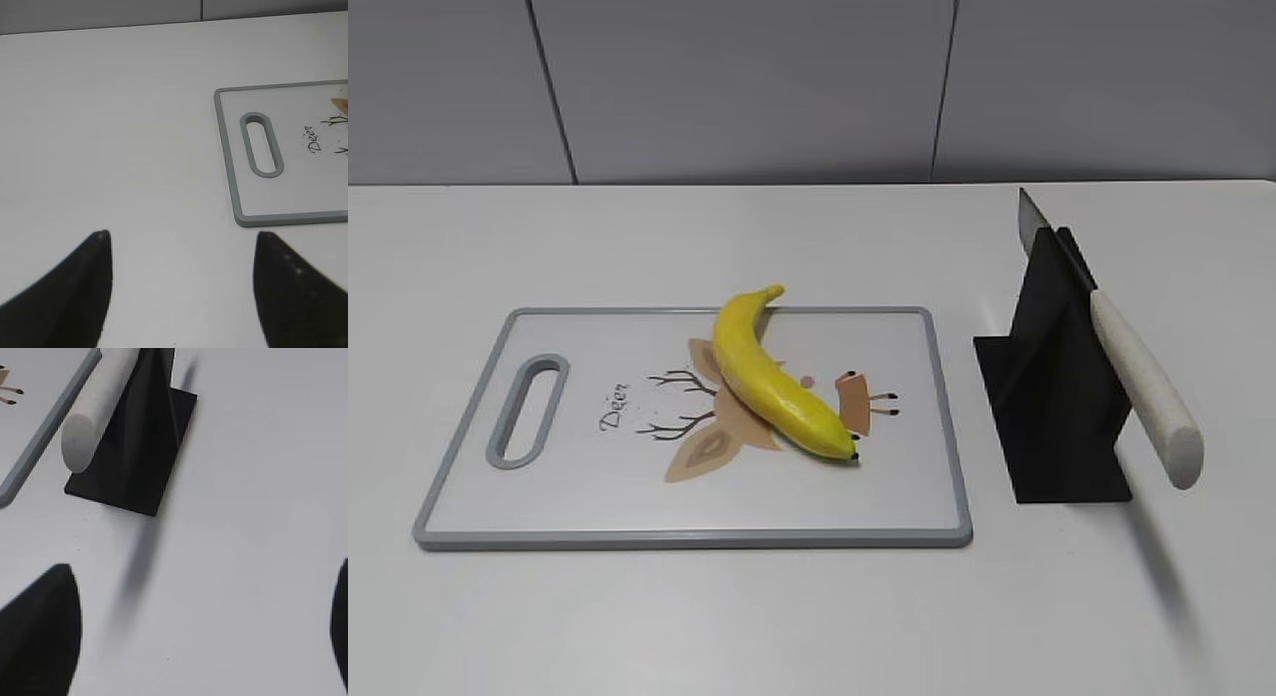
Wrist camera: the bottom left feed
Q: quick check: the knife at pixel <102, 398> left or right of the tool tip
A: Confirmed: left.
Q: what's the forward distance to the knife at pixel <102, 398> from the fingertips along the gripper's pointing direction
A: Close to 181 mm.
